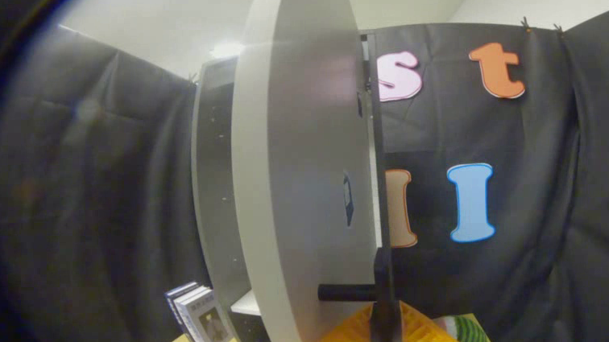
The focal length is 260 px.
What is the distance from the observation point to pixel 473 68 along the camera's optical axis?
774 mm

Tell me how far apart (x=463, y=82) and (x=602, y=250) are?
856mm

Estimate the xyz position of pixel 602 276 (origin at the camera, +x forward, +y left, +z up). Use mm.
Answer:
(344, -892, -362)

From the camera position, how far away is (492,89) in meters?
0.733

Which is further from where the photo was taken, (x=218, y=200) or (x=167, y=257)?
(x=167, y=257)

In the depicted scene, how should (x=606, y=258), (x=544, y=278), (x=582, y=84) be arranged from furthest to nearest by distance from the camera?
(x=544, y=278) → (x=582, y=84) → (x=606, y=258)

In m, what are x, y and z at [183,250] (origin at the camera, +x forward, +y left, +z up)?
(1.038, 0.565, -0.364)

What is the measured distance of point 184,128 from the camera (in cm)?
114.2

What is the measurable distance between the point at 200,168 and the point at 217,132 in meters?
0.119

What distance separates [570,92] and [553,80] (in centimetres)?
8.3

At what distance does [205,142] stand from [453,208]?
0.811m

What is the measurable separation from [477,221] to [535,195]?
0.795 ft

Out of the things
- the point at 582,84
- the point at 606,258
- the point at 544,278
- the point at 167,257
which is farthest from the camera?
the point at 167,257

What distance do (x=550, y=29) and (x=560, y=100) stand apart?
1.398 feet

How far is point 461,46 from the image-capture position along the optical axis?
0.795 meters

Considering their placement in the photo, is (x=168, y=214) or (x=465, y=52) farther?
(x=168, y=214)

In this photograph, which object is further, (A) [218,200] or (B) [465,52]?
(B) [465,52]

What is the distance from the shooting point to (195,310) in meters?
0.690

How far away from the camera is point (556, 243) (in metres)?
0.589

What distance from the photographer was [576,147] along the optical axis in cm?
53.6

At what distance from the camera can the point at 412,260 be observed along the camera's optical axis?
2.870 ft

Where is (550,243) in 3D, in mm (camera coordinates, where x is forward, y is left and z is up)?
(605, -865, -286)

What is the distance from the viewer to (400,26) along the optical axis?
92.5cm
